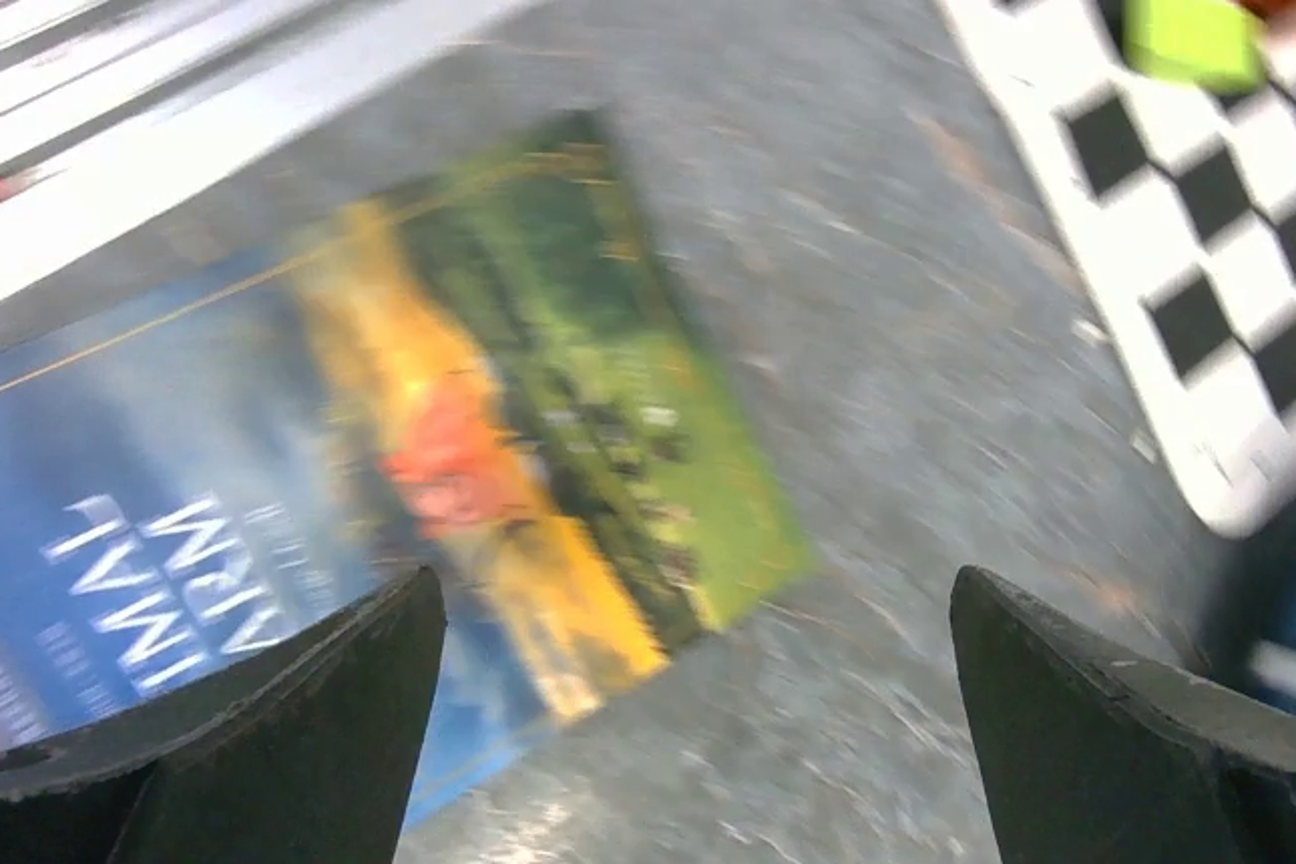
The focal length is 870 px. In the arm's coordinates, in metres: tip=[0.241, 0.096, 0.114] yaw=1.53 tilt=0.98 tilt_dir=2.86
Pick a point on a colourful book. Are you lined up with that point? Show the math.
Colourful book: at (346, 463)
Where the gripper would land if it went straight down: (582, 571)
Gap right in the image ~ -0.061 m
Gap up in the image ~ 0.029 m
Image right, in the arm's axes = (cos(yaw), sin(yaw)) = (cos(1.53), sin(1.53)) = (0.041, 0.999)
Image up, in the arm's axes = (-sin(yaw), cos(yaw)) = (-0.999, 0.041)
Move = gap right * image right + gap up * image up = -0.061 * (0.041, 0.999) + 0.029 * (-0.999, 0.041) = (-0.031, -0.060) m
New position = tip + move = (0.241, 0.096) + (-0.031, -0.060) = (0.210, 0.036) m
Distance to move = sqrt((-0.031)**2 + (-0.060)**2) = 0.068 m
Lined up (within 0.02 m)? 0.068 >= 0.02, so no
